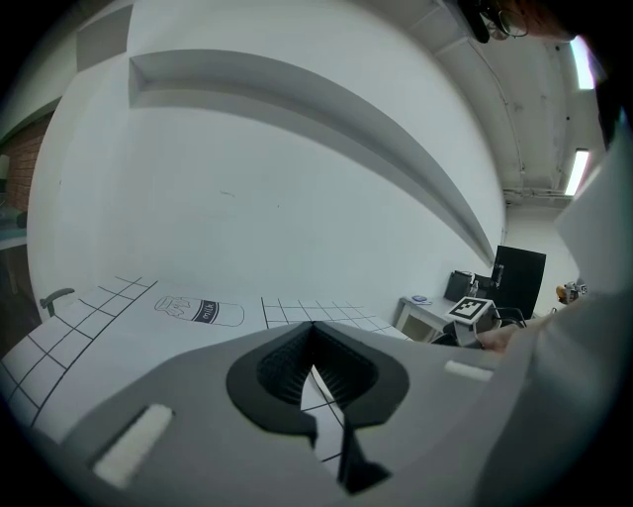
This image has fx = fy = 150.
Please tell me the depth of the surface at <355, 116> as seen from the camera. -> ~43.4 centimetres.
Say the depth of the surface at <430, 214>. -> ~77.8 centimetres.
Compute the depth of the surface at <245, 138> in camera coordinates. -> ~37.6 centimetres.
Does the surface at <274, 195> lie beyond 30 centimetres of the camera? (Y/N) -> Y.
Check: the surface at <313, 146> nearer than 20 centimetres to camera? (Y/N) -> N.
